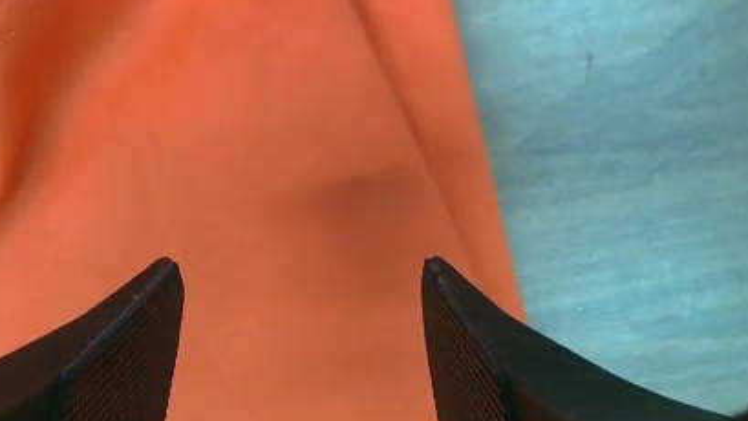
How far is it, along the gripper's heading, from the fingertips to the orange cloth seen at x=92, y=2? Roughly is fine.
7 cm.

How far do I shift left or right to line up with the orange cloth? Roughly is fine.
Left 5 cm.

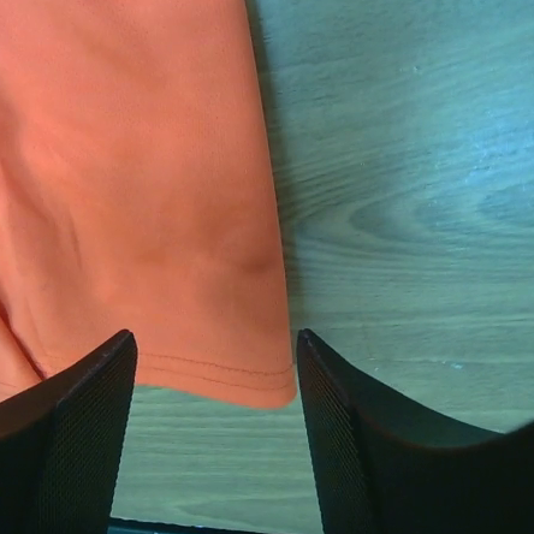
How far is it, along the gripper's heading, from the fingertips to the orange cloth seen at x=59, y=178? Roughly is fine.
7 cm.

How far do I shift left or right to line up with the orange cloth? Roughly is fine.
Left 6 cm.

